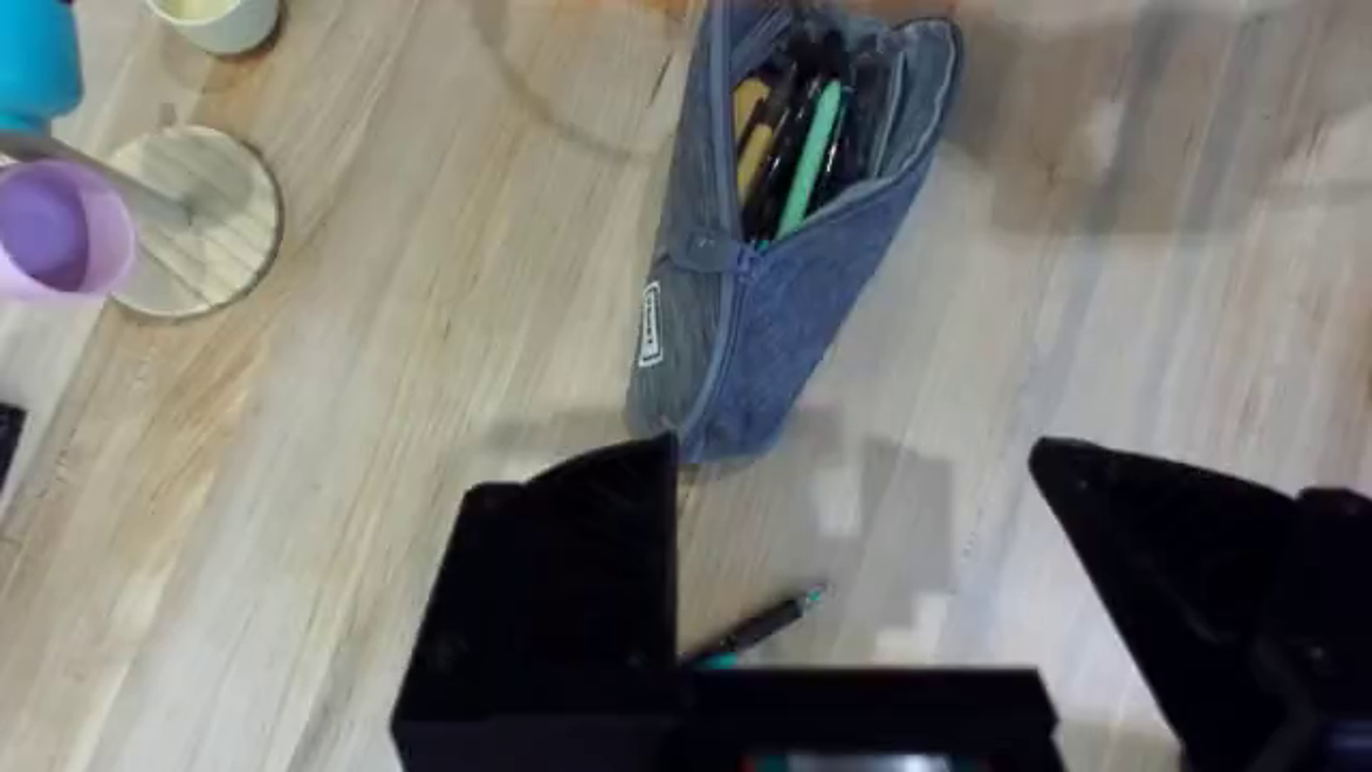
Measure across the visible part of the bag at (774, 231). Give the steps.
Physical size ≈ 10.8 cm
Edge pixels: (664, 209), (886, 254)
Size in the image = √((886 - 664)² + (254 - 209)²) = 227 px
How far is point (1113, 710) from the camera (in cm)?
37.8
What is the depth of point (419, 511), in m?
0.391
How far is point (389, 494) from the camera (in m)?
0.392
